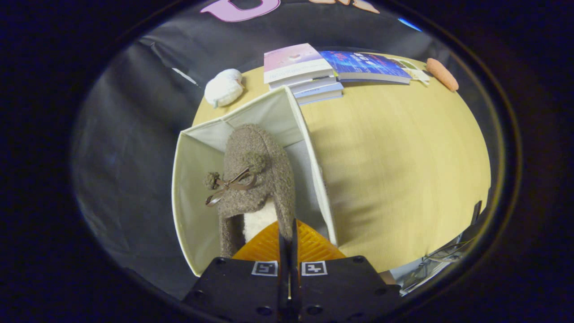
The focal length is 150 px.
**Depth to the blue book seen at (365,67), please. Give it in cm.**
Close to 26.0 cm.

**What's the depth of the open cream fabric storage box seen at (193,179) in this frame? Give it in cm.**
Its depth is about 19.2 cm.

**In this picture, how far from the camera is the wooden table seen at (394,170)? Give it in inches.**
Depth: 9.7 in.

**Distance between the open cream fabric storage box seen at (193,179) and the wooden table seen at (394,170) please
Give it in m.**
Estimated: 0.369 m.

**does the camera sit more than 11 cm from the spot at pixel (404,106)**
Yes.

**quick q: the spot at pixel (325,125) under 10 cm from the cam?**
No.

